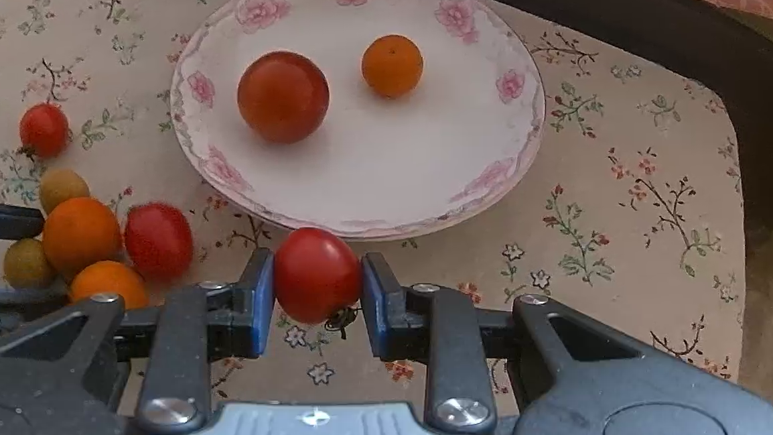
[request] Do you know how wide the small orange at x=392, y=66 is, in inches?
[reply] 1.3 in
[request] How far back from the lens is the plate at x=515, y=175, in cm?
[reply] 19.7 cm
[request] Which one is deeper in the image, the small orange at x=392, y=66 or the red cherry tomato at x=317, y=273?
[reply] The small orange
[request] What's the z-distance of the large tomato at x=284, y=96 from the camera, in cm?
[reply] 22.3 cm
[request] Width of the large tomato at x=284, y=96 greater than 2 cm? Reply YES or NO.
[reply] YES
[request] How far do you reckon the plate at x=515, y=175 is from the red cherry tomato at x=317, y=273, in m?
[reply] 0.106 m
